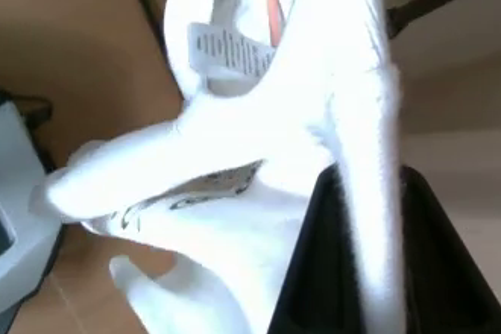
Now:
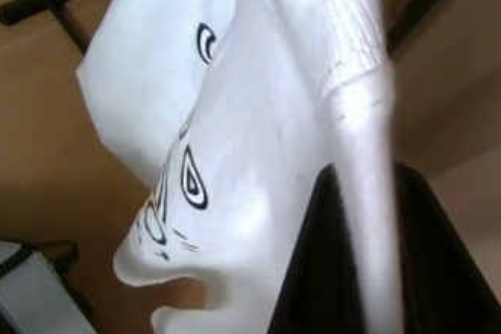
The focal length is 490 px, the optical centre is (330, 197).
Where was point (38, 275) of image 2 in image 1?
[8, 125]
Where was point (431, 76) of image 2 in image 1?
[444, 36]
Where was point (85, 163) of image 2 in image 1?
[75, 17]
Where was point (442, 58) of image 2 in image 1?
[460, 22]
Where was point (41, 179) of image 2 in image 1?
[25, 23]
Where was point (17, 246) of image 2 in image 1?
out of view
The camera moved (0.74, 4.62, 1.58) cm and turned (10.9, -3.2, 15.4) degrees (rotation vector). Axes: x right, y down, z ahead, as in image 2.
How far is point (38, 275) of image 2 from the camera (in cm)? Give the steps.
In image 1: (8, 125)
Lens distortion: too large to triangulate
Depth by eye ≈ 82.6 cm
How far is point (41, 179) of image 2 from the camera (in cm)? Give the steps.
In image 1: (25, 23)
Lens distortion: too large to triangulate
Depth by eye ≈ 106.7 cm
